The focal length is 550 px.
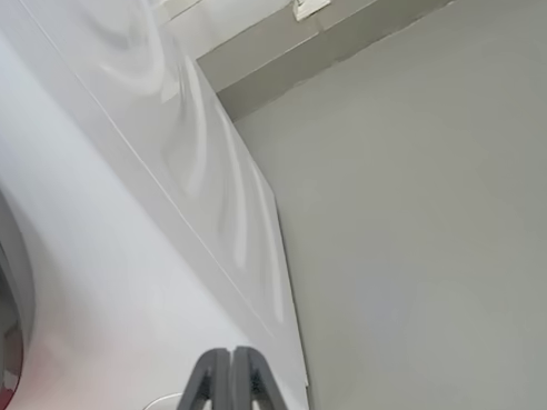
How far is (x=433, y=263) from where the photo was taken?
27.32 inches

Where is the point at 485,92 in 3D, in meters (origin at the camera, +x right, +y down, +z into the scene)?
(0.320, -0.165, 0.922)

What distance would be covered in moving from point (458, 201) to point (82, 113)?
535 mm

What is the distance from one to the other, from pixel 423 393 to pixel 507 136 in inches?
16.42

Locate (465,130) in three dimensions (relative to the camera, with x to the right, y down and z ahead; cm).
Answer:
(27.8, -10.3, 87.1)

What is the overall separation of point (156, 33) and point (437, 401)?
51.0cm

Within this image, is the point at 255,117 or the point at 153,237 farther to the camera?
the point at 255,117

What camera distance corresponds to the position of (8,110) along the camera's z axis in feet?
1.131

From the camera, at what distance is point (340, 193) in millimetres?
897

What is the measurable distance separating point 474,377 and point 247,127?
32.38 inches

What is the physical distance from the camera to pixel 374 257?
0.751 metres

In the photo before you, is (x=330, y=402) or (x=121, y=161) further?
(x=330, y=402)

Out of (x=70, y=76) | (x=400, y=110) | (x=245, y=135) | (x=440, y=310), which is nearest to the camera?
(x=70, y=76)

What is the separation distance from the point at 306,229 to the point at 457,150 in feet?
0.790

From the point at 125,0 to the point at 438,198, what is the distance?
465 mm

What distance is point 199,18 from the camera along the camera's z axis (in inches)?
53.99

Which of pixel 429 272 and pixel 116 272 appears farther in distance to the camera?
pixel 429 272

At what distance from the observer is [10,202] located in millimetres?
378

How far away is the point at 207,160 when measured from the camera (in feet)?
2.072

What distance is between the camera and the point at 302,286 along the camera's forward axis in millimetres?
768

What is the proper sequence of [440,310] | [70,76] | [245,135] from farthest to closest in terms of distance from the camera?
[245,135]
[440,310]
[70,76]

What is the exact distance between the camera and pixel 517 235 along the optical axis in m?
0.670

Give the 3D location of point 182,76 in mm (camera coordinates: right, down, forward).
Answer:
(-112, -153, 699)
